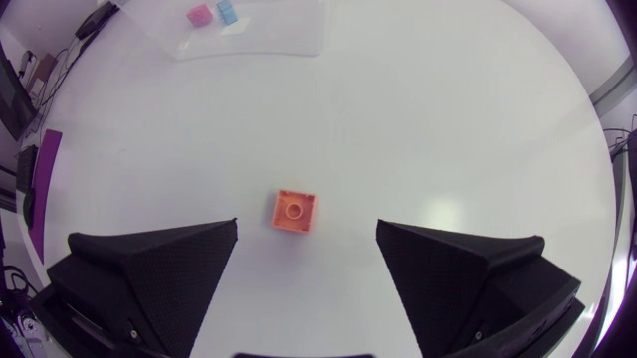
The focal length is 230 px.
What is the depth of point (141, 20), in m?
0.172
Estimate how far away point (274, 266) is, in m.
0.186
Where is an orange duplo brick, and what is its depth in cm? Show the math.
Position in the image: (293, 203)
Edges: (289, 230), (296, 192)
Size in pixels = sqrt((296 - 289)^2 + (230 - 192)^2) = 39 px
Real size: about 3.2 cm
Depth = focal length * real size / size in pixels = 230 * 3.2 / 39 = 18.9 cm
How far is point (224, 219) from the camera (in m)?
0.201
